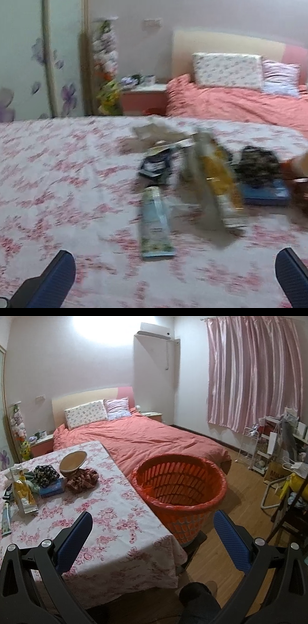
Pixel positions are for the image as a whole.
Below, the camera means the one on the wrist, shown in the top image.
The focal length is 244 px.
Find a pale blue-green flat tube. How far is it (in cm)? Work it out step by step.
Position in the image: (156, 223)
Endpoints: (140, 224), (168, 220)
Span in the image = √((168 − 140)² + (224 − 220)²) = 28 px
True span ≈ 3.4 cm
Depth = focal length × true span / span in the image = 244 × 3.4 / 28 = 29.6 cm
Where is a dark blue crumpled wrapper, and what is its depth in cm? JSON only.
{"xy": [156, 164], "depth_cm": 37.4}
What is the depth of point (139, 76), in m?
2.183
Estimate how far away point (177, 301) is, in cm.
21.3
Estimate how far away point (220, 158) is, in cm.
31.8
